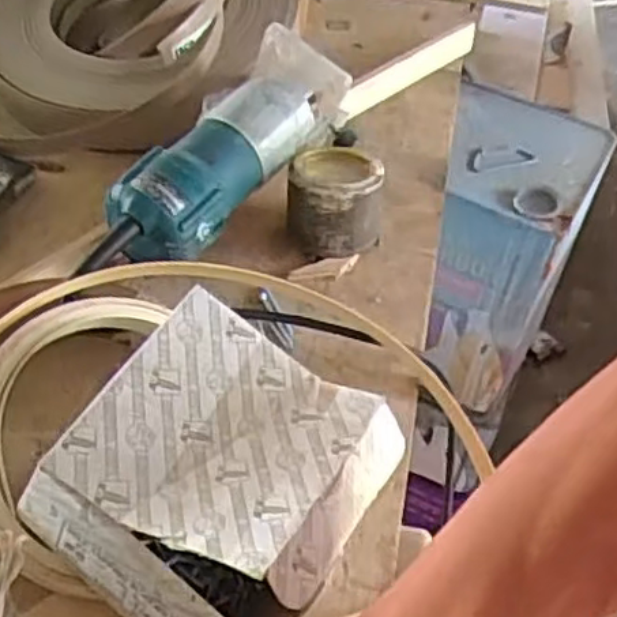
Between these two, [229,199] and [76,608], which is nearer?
[76,608]

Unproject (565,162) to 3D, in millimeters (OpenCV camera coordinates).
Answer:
(302, -172, 1050)

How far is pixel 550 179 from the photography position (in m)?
1.028

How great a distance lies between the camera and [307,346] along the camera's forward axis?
2.034ft

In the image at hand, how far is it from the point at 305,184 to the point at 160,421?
28.9 centimetres

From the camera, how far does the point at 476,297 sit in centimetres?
106.2

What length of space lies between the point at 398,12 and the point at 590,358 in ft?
3.344

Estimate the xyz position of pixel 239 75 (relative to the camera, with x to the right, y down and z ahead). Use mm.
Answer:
(-60, -203, 759)

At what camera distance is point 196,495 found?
38.5 cm

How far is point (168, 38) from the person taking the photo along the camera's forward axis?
0.709 meters

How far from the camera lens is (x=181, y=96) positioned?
28.60 inches

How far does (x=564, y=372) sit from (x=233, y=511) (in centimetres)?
145.9

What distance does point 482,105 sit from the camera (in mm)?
1117

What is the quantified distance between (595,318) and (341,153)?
123.2cm

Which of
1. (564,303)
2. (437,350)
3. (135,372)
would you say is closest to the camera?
(135,372)

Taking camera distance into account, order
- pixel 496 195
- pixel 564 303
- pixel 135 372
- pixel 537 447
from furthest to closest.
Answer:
pixel 564 303, pixel 496 195, pixel 135 372, pixel 537 447

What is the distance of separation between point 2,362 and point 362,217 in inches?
11.68

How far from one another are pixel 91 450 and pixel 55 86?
1.484 feet

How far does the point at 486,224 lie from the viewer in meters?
0.975

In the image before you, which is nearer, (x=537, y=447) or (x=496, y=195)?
(x=537, y=447)

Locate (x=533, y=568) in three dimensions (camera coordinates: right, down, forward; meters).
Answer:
(0.081, 0.094, 0.328)

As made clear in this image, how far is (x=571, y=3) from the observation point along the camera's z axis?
230.0 cm

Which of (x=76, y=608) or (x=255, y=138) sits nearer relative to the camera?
(x=76, y=608)
